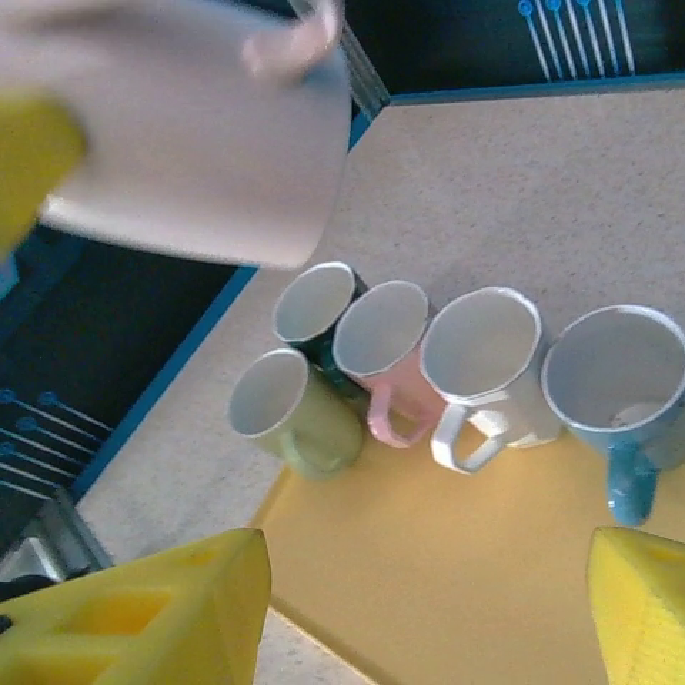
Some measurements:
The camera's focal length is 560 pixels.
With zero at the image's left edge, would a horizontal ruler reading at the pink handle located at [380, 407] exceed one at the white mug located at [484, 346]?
No.
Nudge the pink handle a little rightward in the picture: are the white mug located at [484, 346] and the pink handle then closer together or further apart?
Closer together.
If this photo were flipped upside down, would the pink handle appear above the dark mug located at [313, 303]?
Yes.
